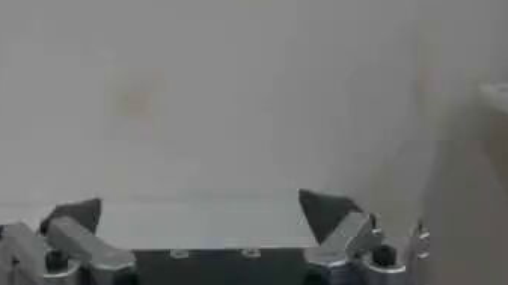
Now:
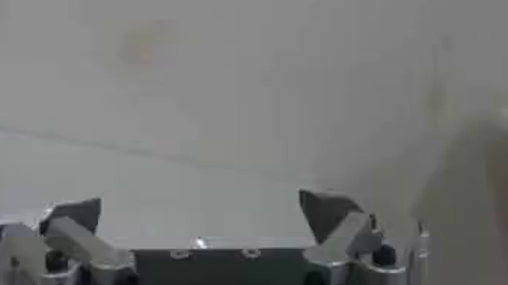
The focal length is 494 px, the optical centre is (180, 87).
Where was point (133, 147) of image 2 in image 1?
[148, 195]
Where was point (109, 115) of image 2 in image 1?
[120, 169]
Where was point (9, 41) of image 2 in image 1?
[13, 118]
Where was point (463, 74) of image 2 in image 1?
[438, 62]
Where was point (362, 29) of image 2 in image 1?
[337, 40]
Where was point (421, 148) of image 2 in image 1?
[417, 139]
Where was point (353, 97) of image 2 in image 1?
[343, 104]
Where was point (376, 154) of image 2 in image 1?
[377, 154]
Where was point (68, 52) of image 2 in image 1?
[71, 117]
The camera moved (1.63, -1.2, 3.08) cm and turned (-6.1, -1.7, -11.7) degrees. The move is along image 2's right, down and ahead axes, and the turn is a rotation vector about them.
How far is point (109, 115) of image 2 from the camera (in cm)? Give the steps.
Match in image 1: (120, 169)
Lens distortion: small
Corrected for the turn = (120, 169) rotated by (6.1, 1.7, 11.7) degrees = (125, 104)
Shift in x = 125 − 109 = 16 px
Pixels from centre = 125 − 180 = -55 px
Depth = (focal length × move right − pixels from centre × move ahead) ÷ shift = (494 × 1.63 − (-55) × 3.08) ÷ 16 = (805.22 − (-169.4)) ÷ 16 = 974.62 ÷ 16 = 60.9 cm
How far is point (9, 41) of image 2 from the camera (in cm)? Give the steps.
Match in image 1: (13, 118)
Lens distortion: small
Corrected for the turn = (13, 118) rotated by (6.1, 1.7, 11.7) degrees = (31, 33)
Shift in x = 31 − 9 = 22 px
Pixels from centre = 31 − 180 = -149 px
Depth = (focal length × move right − pixels from centre × move ahead) ÷ shift = (494 × 1.63 − (-149) × 3.08) ÷ 22 = (805.22 − (-458.92)) ÷ 22 = 1264.14 ÷ 22 = 57.5 cm
